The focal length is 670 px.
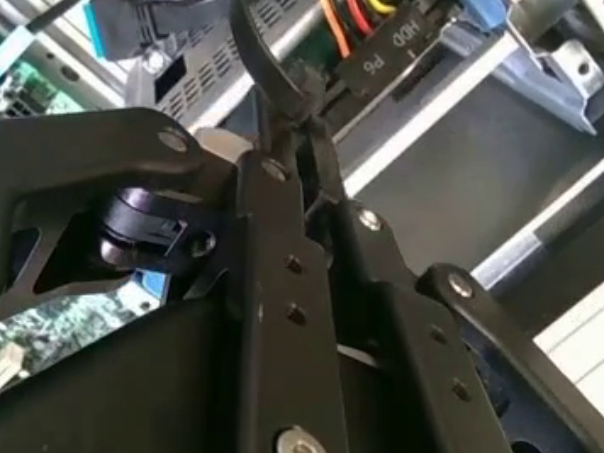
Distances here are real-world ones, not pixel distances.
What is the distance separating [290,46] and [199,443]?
0.380ft

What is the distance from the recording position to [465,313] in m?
0.113

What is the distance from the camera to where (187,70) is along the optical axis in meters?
0.217

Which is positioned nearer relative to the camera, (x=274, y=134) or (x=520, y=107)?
(x=274, y=134)

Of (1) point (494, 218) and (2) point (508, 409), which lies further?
(1) point (494, 218)

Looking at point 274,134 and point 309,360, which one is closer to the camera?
point 309,360

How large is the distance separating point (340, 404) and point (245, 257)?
0.080 feet

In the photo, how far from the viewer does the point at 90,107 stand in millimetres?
306

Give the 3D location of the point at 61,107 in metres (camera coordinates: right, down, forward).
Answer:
(-0.108, -0.053, 0.291)

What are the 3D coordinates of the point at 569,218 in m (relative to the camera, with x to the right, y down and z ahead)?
(0.071, -0.003, 0.184)

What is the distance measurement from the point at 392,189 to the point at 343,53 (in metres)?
0.121

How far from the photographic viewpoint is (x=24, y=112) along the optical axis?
27.7 centimetres

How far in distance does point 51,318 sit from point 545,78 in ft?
0.867

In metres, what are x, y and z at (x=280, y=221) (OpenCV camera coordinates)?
(-0.003, -0.001, 0.102)

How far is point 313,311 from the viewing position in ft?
0.284

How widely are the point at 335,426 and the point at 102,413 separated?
0.024 meters

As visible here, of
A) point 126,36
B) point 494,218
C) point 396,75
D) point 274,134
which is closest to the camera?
point 274,134

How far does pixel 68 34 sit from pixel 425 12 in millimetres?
187

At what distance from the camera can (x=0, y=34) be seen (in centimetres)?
27.6

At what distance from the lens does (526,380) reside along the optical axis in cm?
10.5

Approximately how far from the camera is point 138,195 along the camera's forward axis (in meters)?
0.101

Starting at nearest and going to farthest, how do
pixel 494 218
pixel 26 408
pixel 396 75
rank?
pixel 26 408 < pixel 396 75 < pixel 494 218

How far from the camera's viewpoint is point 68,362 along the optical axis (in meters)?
0.071
